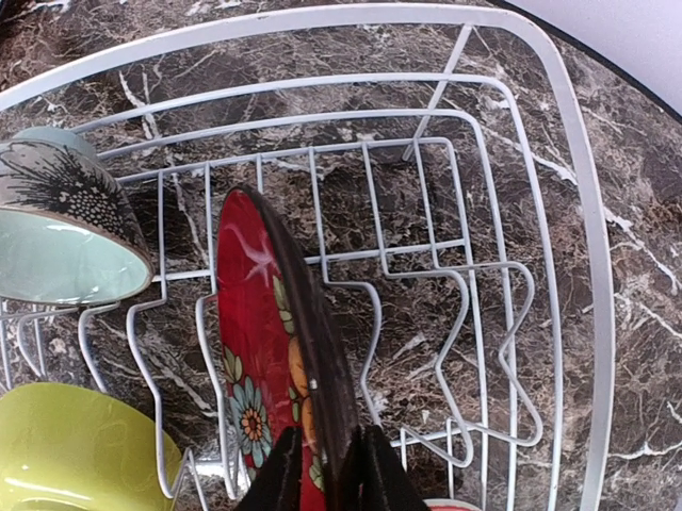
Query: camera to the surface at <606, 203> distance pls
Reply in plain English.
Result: I'd estimate 0.224 metres.
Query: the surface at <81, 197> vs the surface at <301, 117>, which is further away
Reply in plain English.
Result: That would be the surface at <301, 117>.
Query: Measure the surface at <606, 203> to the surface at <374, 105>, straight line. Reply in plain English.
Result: Best guess: 0.193 metres.
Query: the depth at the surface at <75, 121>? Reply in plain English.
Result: 0.217 metres from the camera.
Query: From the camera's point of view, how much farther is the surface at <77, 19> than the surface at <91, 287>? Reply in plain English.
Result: Close to 0.049 metres.
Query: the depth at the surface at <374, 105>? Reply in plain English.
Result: Roughly 0.223 metres.
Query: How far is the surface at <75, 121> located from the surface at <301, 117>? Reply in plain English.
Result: Best guess: 0.176 metres.
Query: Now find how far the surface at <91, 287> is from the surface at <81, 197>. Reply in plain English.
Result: I get 0.094 metres.
